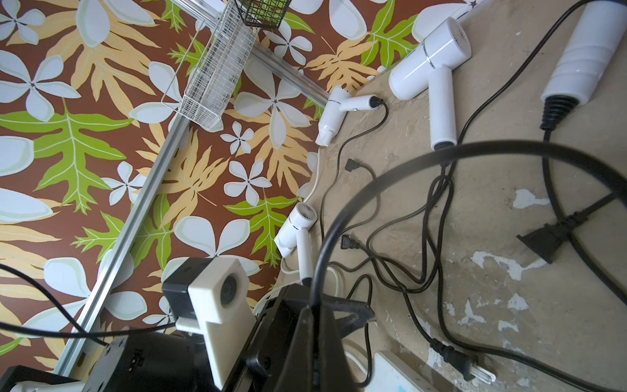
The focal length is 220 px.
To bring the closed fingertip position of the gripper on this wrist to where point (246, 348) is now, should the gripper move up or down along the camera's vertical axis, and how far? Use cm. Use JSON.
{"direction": "down", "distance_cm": 6.5}

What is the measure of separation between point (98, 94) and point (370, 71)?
2.325 ft

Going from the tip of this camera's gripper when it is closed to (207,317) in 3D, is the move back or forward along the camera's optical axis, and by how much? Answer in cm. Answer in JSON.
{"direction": "forward", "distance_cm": 4.6}

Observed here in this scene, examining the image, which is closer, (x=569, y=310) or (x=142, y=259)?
(x=569, y=310)

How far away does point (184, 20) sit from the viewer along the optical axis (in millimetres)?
621

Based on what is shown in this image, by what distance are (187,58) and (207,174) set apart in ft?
1.01

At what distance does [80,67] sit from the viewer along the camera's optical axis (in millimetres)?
519

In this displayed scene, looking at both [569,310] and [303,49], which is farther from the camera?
[303,49]

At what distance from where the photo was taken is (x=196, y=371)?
0.633 feet

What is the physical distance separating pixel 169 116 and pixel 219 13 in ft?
1.04

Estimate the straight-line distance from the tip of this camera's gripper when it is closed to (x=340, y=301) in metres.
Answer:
0.10

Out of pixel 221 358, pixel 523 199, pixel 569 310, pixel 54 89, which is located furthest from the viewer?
pixel 54 89

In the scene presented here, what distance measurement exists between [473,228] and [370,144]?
11.49 inches

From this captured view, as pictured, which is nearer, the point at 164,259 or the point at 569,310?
the point at 569,310

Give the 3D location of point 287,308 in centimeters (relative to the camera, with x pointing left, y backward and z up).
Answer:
(2.3, -20.4, -9.8)

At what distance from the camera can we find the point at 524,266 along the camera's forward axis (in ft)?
0.70

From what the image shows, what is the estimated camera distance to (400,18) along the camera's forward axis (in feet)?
1.58

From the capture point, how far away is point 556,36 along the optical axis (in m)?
0.26

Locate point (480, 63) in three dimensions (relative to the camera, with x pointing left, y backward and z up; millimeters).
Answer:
(-256, -333, 187)

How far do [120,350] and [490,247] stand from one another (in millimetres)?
358

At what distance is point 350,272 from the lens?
41.3 centimetres

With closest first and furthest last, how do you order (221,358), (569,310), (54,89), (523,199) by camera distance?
1. (221,358)
2. (569,310)
3. (523,199)
4. (54,89)

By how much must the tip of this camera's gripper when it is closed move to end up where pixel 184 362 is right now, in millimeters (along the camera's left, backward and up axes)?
(111, -94, -84)

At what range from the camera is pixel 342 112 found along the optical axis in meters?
0.65

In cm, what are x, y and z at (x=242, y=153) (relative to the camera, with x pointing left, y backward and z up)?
(22.1, -69.6, 12.4)

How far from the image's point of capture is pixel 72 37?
20.17 inches

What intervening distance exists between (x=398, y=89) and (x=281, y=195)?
0.47 m
